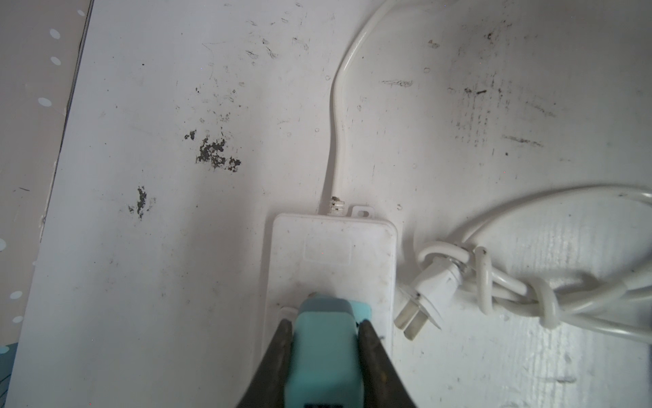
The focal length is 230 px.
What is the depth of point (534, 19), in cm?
14.6
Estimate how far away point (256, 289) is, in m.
0.180
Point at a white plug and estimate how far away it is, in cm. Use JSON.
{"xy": [431, 291], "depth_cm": 12.3}
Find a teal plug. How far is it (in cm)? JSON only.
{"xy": [324, 383], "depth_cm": 7.1}
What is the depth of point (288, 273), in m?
0.142
